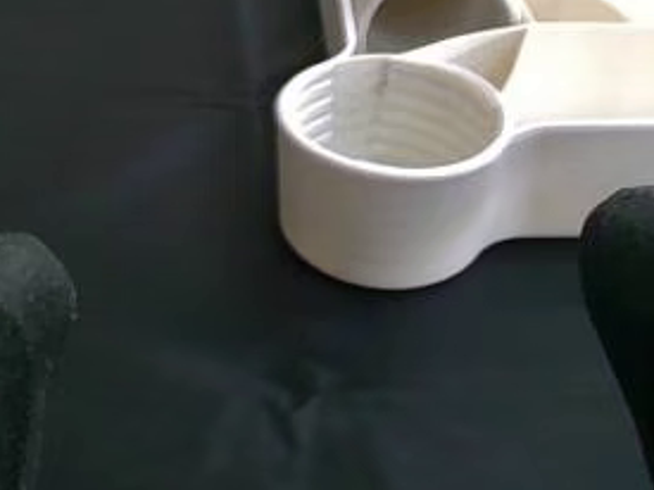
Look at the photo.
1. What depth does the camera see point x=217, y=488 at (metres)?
approximately 0.194 metres
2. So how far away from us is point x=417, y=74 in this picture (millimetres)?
approximately 243 millimetres
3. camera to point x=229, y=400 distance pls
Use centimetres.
approximately 21.1 centimetres
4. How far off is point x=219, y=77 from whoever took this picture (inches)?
approximately 12.2 inches
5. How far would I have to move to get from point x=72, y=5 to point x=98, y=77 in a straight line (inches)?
approximately 2.1 inches
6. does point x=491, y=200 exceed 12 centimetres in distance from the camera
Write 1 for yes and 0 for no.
1
